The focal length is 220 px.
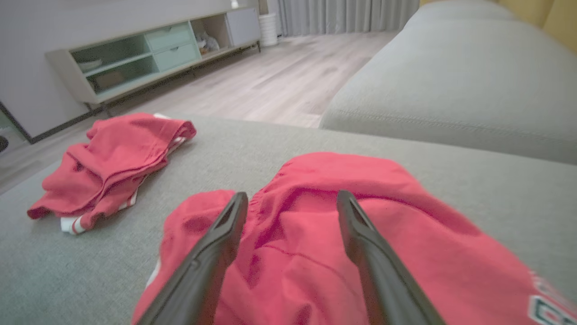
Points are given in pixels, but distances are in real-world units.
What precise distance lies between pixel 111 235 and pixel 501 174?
377mm

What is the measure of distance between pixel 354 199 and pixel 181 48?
92.26 inches

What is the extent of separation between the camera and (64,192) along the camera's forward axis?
0.24 m

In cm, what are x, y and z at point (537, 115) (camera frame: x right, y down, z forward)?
(38.9, -10.2, 32.8)

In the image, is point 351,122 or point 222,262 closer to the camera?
point 222,262

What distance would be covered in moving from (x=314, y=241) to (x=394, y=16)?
139.97 inches

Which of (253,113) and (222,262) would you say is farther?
(253,113)

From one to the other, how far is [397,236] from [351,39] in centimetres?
311.2

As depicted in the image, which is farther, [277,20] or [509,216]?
[277,20]

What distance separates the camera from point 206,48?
2258 millimetres

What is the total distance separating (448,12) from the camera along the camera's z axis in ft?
4.15

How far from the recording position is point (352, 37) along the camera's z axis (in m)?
2.71

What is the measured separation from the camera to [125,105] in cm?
187.0

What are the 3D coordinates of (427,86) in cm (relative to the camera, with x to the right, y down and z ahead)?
(27.1, -18.5, 43.1)

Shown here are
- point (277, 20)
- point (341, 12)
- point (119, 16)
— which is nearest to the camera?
point (119, 16)

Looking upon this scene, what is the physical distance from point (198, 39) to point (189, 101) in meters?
0.97

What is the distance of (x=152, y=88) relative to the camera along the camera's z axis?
2153 millimetres

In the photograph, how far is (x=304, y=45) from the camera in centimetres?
270.6

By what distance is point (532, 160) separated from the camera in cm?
22.4

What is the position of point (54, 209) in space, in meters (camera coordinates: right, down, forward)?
(-0.249, 0.030, 0.226)

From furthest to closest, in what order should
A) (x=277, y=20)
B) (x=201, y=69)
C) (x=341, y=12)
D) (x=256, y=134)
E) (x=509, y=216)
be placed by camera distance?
(x=277, y=20) > (x=341, y=12) > (x=201, y=69) > (x=256, y=134) > (x=509, y=216)

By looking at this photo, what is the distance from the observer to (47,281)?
0.18 metres

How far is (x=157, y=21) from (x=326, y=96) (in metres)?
1.80
